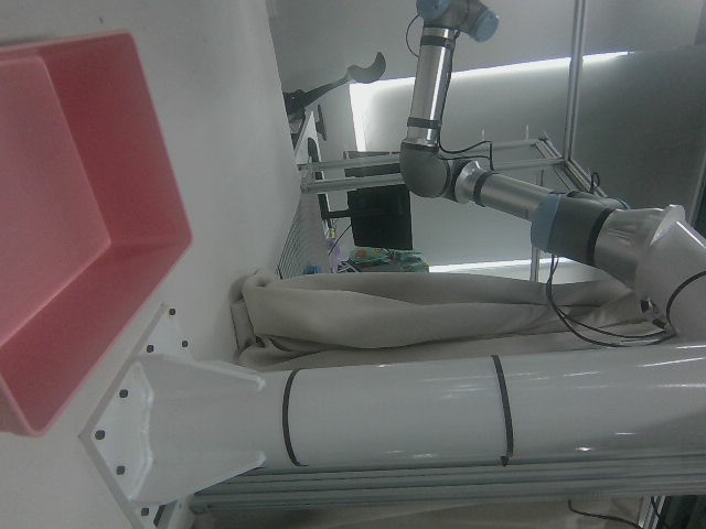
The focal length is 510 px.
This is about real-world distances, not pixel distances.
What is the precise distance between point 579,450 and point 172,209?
0.55 m

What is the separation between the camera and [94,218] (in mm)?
588

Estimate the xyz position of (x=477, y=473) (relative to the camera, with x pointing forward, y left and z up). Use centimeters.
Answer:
(71.1, -17.0, -29.5)

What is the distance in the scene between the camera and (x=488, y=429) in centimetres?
58.8

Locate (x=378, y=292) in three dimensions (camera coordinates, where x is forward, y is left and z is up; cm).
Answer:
(106.9, -4.9, -6.4)

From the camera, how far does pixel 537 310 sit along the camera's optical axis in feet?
3.42

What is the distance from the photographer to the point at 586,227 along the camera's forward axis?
3.023 ft

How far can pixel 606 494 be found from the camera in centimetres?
70.2

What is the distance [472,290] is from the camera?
1.06m

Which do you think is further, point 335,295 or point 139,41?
point 335,295

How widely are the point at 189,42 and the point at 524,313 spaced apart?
2.705 feet

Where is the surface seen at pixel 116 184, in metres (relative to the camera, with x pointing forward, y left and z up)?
(0.583, 0.274, 0.089)

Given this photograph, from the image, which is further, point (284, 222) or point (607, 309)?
point (284, 222)

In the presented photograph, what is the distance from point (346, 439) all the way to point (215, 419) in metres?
0.16

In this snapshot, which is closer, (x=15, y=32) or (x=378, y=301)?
(x=15, y=32)

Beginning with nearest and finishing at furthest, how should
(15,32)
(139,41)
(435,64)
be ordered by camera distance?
(15,32)
(139,41)
(435,64)

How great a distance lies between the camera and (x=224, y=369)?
63.5 centimetres

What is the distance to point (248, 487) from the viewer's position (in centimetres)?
75.4

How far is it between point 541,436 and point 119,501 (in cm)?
49.2

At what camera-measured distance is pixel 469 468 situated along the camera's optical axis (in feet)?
2.35

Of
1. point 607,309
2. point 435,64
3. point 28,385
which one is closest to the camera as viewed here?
point 28,385

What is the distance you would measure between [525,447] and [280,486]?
0.36 metres

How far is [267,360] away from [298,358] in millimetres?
61
